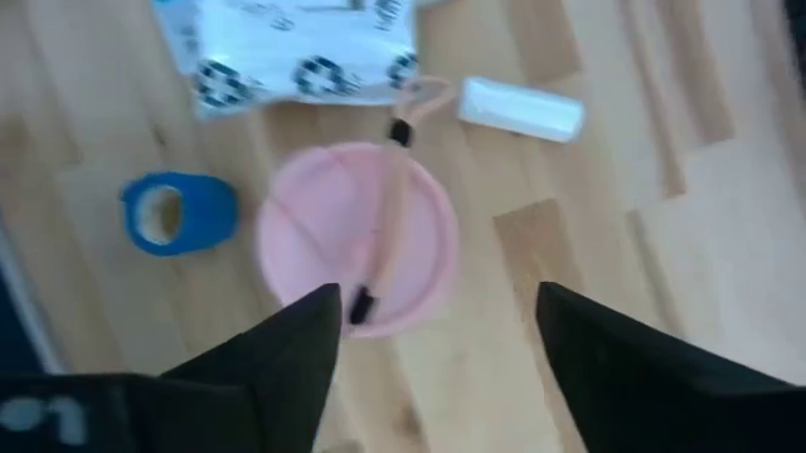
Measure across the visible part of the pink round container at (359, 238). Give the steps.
Actual size ~ 8.8 cm
Edges: (269, 198), (450, 278)
Size in the image = sqrt((450 - 269)**2 + (278 - 198)**2) = 198 px
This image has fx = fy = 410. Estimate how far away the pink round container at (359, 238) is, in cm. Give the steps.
Depth = focal length * actual size / size in the image = 410 * 8.8 / 198 = 18.2 cm
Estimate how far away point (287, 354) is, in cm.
6.9
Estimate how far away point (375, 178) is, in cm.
18.3
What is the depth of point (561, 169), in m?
0.27
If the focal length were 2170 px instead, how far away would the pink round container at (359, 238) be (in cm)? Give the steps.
Depth = focal length * actual size / size in the image = 2170 * 8.8 / 198 = 96.4 cm
